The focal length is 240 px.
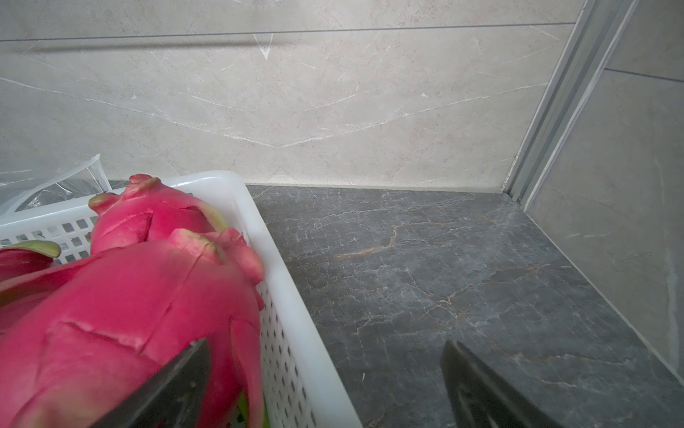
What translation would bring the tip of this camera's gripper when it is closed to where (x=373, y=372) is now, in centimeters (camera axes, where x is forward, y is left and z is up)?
(11.1, -3.8, -7.6)

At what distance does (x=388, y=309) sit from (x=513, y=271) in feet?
0.544

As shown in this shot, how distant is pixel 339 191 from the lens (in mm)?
435

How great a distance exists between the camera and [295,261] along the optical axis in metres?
0.306

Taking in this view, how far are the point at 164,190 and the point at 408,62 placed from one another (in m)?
0.359

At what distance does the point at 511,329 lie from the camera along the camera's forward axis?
0.233 m

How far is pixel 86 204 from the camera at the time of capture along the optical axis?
0.198 metres

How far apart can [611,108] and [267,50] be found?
1.606 feet

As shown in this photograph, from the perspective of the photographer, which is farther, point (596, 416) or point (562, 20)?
point (562, 20)

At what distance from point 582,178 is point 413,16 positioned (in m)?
0.331

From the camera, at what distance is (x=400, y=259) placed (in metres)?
0.307

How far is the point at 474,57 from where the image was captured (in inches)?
13.67

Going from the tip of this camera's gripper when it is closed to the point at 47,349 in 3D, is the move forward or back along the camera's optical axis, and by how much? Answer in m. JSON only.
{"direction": "back", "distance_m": 0.017}

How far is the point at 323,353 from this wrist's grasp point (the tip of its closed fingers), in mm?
24

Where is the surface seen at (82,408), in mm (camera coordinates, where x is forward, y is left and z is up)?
(69, 71, -52)

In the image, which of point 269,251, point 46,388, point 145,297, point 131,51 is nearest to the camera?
point 46,388

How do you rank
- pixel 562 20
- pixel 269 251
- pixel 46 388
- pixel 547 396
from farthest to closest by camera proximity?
pixel 562 20, pixel 547 396, pixel 269 251, pixel 46 388

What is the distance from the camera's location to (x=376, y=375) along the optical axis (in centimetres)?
20.4

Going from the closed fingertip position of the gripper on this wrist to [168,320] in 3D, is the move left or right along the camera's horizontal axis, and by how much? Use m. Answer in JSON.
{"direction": "left", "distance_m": 0.062}

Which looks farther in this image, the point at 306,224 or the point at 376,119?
the point at 376,119

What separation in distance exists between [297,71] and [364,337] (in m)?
0.360

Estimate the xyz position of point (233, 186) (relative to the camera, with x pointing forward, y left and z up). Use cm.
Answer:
(22.7, 9.1, 2.5)

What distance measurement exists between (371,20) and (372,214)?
0.257m

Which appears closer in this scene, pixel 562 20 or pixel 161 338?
pixel 161 338

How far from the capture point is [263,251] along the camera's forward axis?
168 millimetres

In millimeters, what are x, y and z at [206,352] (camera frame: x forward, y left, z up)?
(93, 47, -50)

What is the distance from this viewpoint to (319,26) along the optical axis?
342 millimetres
